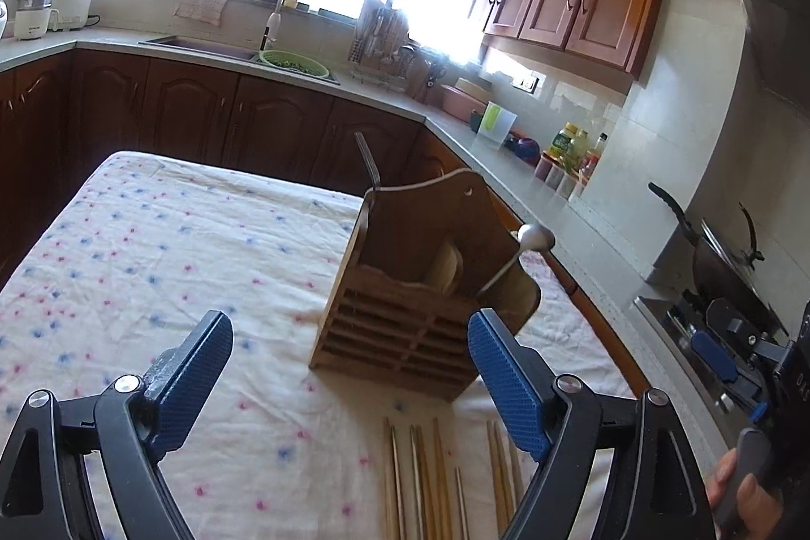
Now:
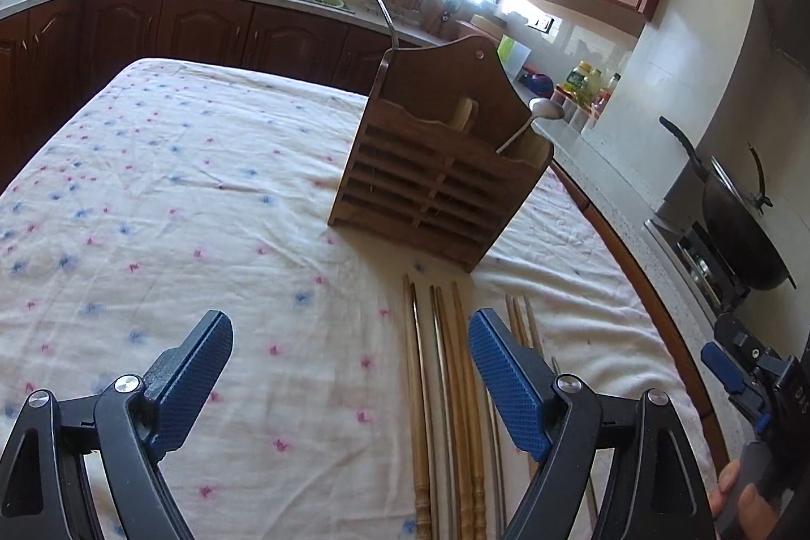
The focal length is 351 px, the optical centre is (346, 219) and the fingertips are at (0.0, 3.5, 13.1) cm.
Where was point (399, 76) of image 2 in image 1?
[381, 223]
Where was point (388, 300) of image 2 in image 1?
[368, 447]
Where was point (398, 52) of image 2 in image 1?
[379, 195]
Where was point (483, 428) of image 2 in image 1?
out of view
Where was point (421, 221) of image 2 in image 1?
[402, 367]
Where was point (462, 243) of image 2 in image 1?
[444, 381]
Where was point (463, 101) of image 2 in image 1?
[448, 250]
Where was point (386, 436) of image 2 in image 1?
out of view
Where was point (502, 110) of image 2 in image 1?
[488, 245]
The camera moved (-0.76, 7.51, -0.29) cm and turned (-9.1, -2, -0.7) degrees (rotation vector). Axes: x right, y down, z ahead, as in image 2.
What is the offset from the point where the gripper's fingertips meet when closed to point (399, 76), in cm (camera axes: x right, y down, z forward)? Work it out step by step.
Same point in image 1: (381, 223)
Lens distortion: too large to triangulate
Depth ~ 26.6 cm
Right of the camera ~ 4.3 cm
Down from the camera ~ -11.6 cm
From the fingertips = (right, down, depth) - fingertips = (4.3, -11.6, 26.6) - (0.0, 3.5, 13.1) = (4.3, -15.1, 13.5) cm
Would closing now pinch that exact spot? no
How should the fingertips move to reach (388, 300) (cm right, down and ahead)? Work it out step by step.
Same point in image 1: (368, 447)
Lens distortion: too large to triangulate
Depth ~ 24.9 cm
Right of the camera ~ 3.0 cm
Down from the camera ~ 5.9 cm
From the fingertips = (right, down, depth) - fingertips = (3.0, 5.9, 24.9) - (0.0, 3.5, 13.1) = (3.0, 2.4, 11.8) cm
Would closing now pinch that exact spot? no
